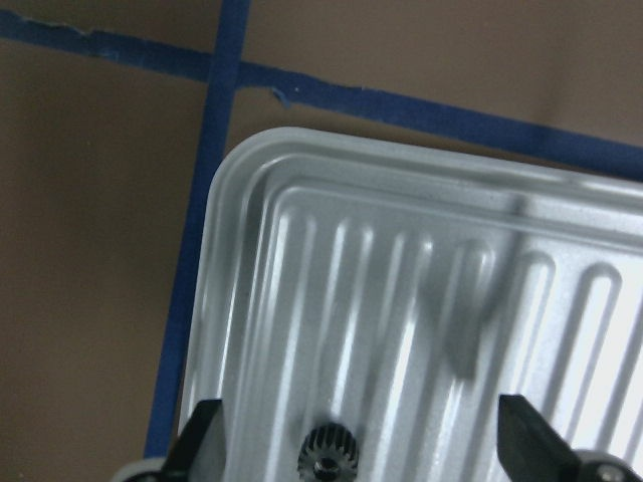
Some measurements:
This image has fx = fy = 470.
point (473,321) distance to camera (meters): 0.16
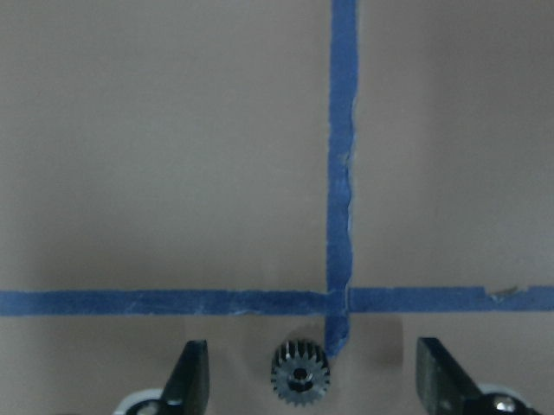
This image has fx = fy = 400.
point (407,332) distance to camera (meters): 0.15
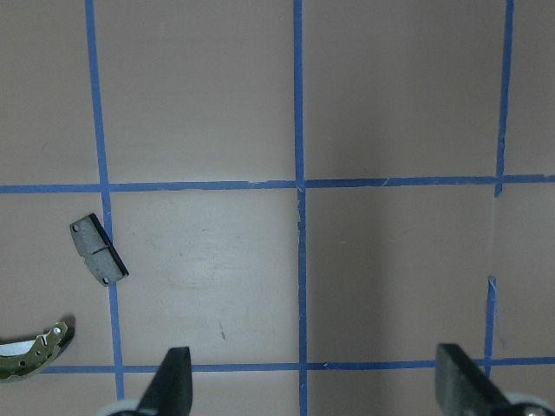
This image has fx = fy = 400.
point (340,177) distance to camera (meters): 0.49
